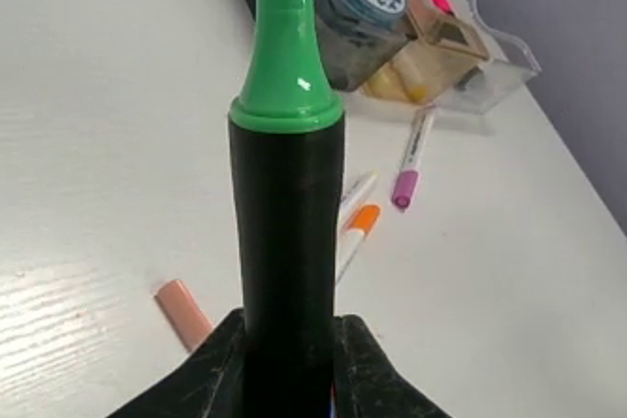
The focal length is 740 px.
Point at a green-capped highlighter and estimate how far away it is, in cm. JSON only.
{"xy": [285, 117], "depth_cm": 9.8}
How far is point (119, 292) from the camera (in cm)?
31.9
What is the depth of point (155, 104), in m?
0.39
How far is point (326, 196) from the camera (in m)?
0.11
